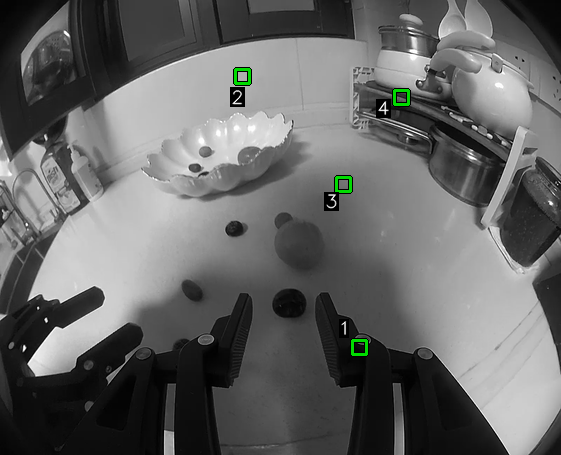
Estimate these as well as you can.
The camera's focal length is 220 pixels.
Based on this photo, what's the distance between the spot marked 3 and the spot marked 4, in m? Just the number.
0.205
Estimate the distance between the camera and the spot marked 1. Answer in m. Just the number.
0.073
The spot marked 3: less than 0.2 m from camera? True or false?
false
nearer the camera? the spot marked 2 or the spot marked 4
spot marked 4
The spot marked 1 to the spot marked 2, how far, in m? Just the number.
0.546
